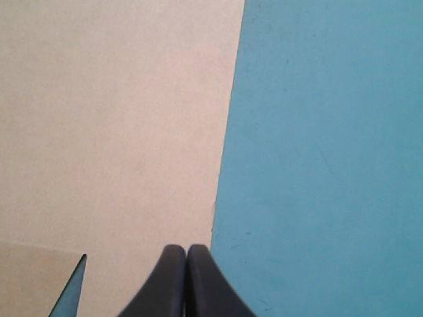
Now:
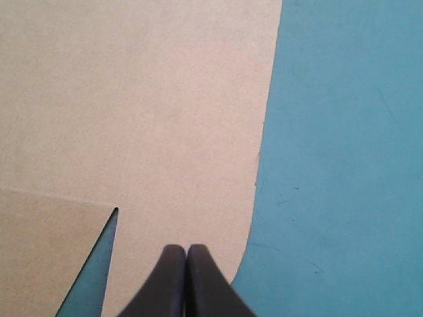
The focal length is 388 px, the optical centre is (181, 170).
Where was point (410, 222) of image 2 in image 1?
[345, 263]
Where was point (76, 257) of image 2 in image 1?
[46, 302]
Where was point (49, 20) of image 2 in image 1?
[25, 82]
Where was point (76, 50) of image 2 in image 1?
[50, 109]
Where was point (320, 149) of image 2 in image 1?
[267, 199]
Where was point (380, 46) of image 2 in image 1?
[318, 108]
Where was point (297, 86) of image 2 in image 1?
[247, 143]
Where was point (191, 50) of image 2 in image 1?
[154, 110]
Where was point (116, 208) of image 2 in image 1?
[85, 255]
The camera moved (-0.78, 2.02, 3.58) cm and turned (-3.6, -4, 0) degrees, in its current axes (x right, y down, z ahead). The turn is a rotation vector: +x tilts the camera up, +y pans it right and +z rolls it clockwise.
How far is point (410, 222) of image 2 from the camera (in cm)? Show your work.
In image 1: (345, 263)
Lens distortion: small
With the camera's turn undone = (345, 263) rotated by (3.6, 4, 0) degrees = (376, 240)
Parallax in x = 376 − 410 = -34 px
Pixels from centre = 376 − 181 = 195 px
Depth = (focal length × move right − pixels from centre × move ahead) ÷ parallax = (388 × (-0.78) − 195 × 3.58) ÷ (-34) = (-302.64 − 698.1) ÷ (-34) = -1000.74 ÷ (-34) = 29.4 cm
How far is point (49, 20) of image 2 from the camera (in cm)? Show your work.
In image 1: (25, 82)
Lens distortion: small
With the camera's turn undone = (25, 82) rotated by (3.6, 4, 0) degrees = (53, 59)
Parallax in y = 59 − 20 = 39 px
Pixels from centre = 59 − 170 = -111 px
Depth = (focal length × move down − pixels from centre × move ahead) ÷ parallax = (388 × 2.02 − (-111) × 3.58) ÷ 39 = (783.76 − (-397.38)) ÷ 39 = 1181.14 ÷ 39 = 30.3 cm
